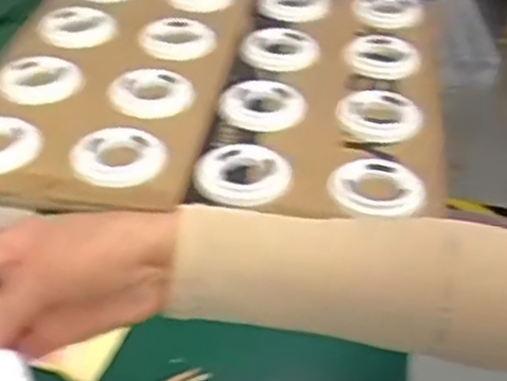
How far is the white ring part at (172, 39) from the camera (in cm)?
84.8
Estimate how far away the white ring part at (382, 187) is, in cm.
65.1
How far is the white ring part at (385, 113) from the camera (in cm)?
73.5
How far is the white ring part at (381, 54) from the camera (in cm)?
83.6
